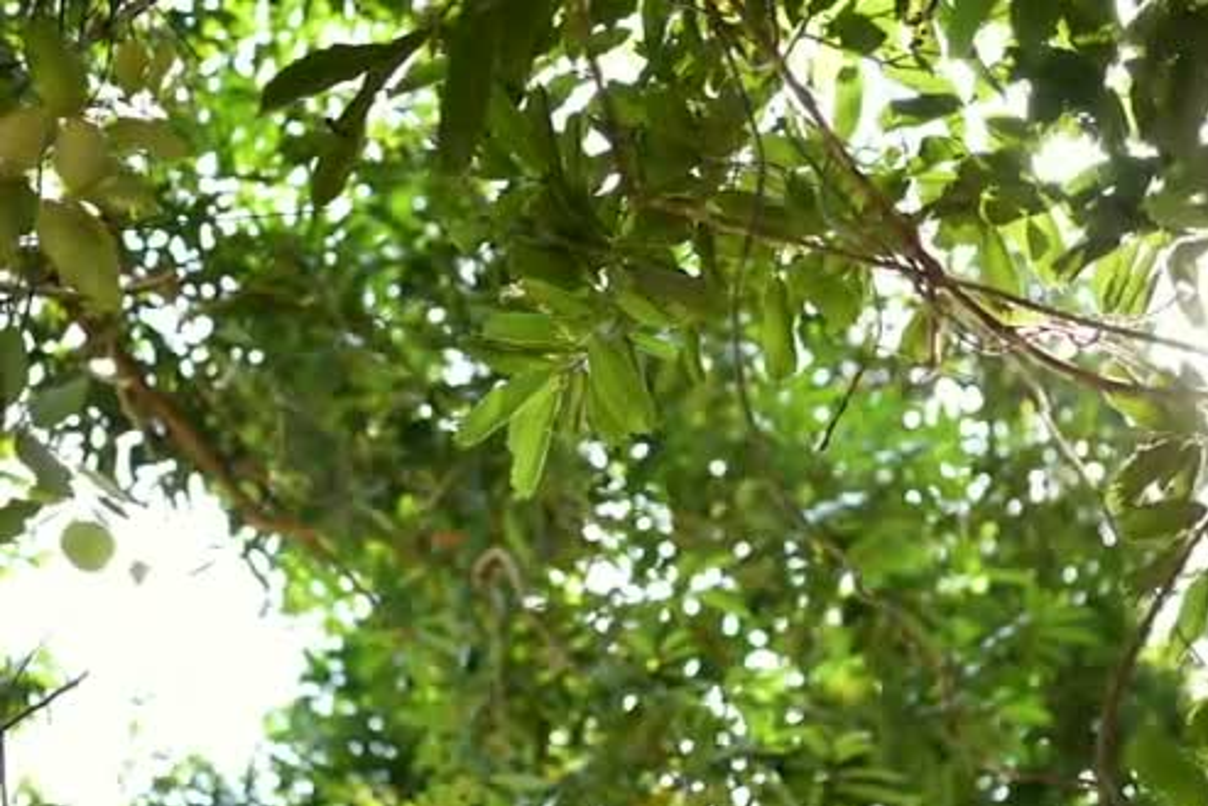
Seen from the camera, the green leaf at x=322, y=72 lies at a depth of 1.80 m.
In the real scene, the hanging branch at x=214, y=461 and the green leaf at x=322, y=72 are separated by 1.34 m, point to point.
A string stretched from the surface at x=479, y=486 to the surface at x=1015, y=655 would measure 0.62 m.
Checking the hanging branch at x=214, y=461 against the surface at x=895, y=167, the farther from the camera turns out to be the hanging branch at x=214, y=461.
